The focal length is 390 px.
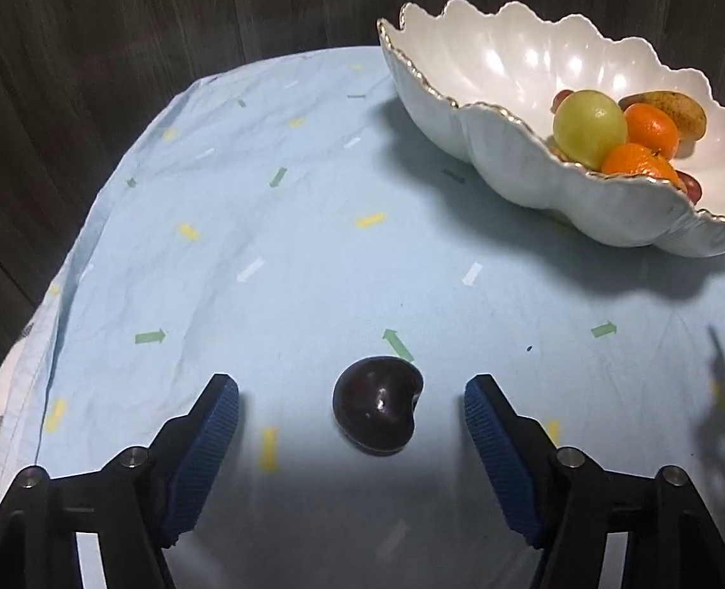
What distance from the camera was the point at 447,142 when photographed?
172 millimetres

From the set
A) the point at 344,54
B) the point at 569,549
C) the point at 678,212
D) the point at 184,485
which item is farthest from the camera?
the point at 344,54

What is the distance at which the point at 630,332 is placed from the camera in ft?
0.47

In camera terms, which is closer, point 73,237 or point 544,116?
point 544,116

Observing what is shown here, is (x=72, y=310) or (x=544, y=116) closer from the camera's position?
(x=72, y=310)

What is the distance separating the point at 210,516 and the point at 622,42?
0.43 meters

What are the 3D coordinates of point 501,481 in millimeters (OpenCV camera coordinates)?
(34, 46, 84)

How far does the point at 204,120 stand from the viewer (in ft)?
0.85

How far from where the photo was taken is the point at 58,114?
0.958 feet

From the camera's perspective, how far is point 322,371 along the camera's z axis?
140 millimetres

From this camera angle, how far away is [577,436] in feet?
0.39

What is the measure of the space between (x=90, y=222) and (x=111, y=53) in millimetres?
249

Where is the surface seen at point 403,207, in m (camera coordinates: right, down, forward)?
(0.021, -0.044, 0.193)

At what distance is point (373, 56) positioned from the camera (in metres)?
0.33

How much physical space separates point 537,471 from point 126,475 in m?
0.09

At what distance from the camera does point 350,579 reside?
3.77 inches

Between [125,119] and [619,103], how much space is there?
0.48m

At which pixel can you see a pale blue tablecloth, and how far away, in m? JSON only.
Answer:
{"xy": [292, 241], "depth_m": 0.179}
